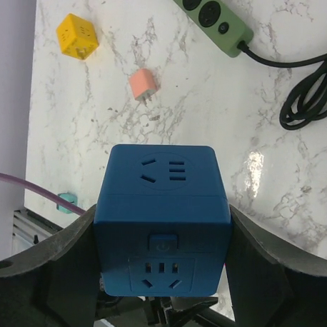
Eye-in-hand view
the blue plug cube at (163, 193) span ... 80 millimetres
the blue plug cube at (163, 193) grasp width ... 56 millimetres
